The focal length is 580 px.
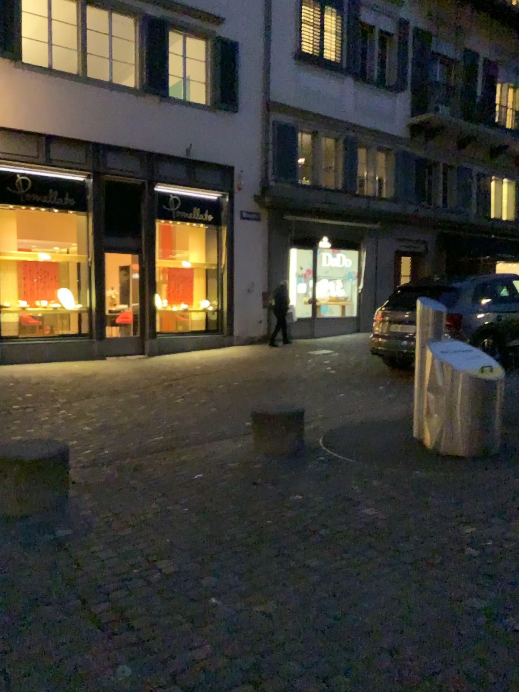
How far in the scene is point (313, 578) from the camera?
9.16 feet

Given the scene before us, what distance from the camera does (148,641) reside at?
2.33 meters

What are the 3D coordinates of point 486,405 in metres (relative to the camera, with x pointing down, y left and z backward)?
(0.56, -1.90, -4.80)

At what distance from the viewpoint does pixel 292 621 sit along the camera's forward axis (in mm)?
2424

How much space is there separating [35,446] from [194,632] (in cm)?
225

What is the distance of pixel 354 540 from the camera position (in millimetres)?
3221

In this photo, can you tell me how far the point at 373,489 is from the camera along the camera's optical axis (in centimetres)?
406

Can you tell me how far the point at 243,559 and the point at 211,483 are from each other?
4.33 ft

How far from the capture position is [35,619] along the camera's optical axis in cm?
253

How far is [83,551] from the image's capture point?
126 inches

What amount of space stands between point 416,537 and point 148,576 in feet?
4.83

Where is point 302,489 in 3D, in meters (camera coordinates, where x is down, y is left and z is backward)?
(1.08, -0.32, -4.14)

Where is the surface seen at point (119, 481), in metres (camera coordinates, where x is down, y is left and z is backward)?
(1.09, 1.07, -4.41)

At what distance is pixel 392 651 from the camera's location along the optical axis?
2205 millimetres

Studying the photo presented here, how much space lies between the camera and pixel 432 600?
2551 millimetres
